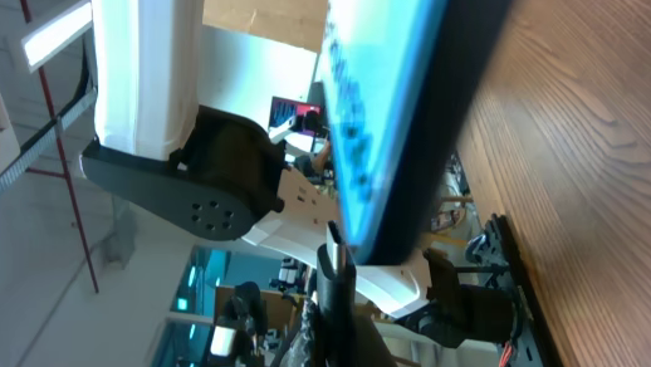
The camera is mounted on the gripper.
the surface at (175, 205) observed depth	0.33 m
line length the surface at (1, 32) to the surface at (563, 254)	4.51 m
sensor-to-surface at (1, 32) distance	3.55 m
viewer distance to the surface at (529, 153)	0.54 m
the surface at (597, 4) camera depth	0.47 m
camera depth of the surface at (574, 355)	0.39 m
